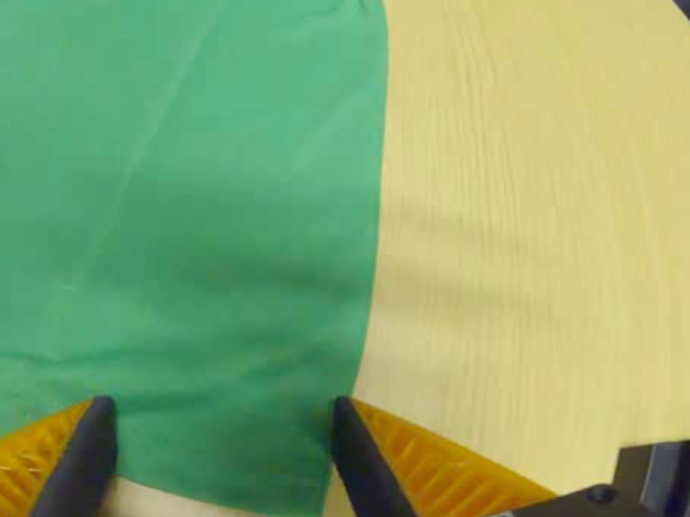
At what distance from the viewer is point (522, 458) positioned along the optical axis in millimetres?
157

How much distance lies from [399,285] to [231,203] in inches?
2.76

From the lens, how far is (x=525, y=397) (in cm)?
16.8

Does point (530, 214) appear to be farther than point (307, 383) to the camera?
Yes

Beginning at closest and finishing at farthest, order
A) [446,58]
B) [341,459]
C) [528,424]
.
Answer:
[341,459]
[528,424]
[446,58]

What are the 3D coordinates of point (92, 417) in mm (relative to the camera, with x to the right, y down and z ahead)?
(-68, 54, 119)

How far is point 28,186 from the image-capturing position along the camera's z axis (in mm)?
157

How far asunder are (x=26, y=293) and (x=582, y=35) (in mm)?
383

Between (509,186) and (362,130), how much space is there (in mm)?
72

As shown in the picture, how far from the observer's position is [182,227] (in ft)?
0.543

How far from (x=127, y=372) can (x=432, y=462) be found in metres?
0.096

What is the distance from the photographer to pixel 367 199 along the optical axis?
0.189m

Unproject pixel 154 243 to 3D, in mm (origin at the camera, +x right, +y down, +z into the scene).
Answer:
(-66, -5, 160)

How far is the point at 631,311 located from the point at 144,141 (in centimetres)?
23.0

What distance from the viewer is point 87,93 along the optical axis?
0.182 meters

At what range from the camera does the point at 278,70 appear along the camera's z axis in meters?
0.211

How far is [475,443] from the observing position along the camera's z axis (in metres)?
0.157

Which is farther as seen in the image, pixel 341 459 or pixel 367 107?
pixel 367 107

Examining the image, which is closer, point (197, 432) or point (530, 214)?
point (197, 432)

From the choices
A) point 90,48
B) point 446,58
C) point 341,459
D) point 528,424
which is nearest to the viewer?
point 341,459

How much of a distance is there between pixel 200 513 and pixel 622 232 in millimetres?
222

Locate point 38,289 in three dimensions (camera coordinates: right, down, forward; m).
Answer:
(-0.103, 0.014, 0.143)

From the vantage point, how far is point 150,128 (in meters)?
0.181
